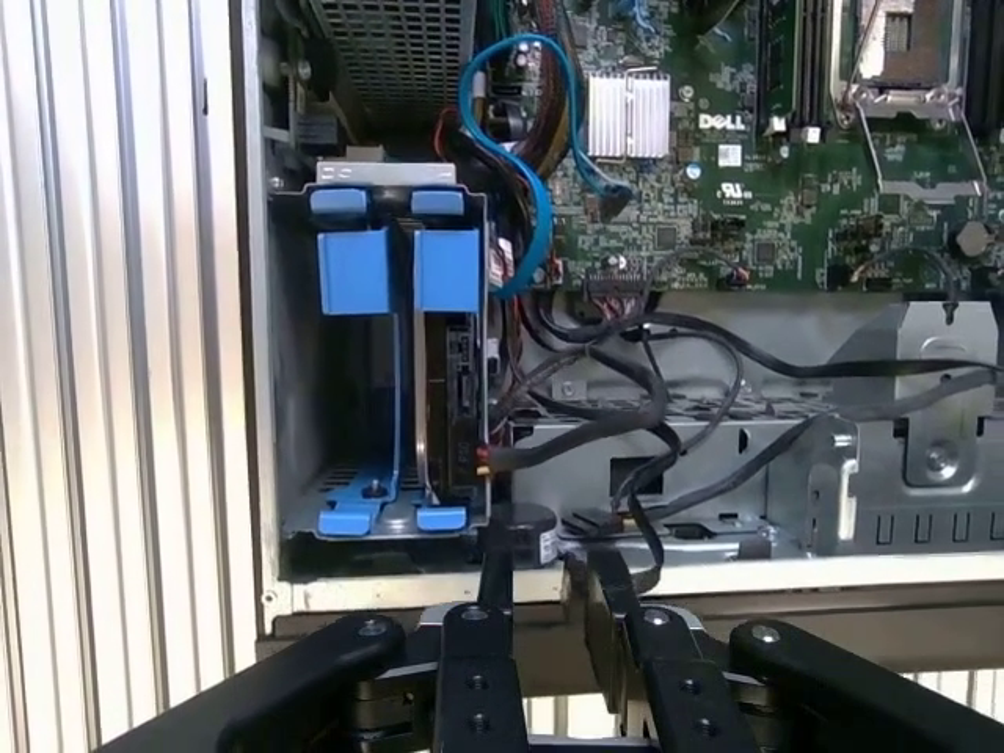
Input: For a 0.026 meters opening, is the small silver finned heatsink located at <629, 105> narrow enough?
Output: No
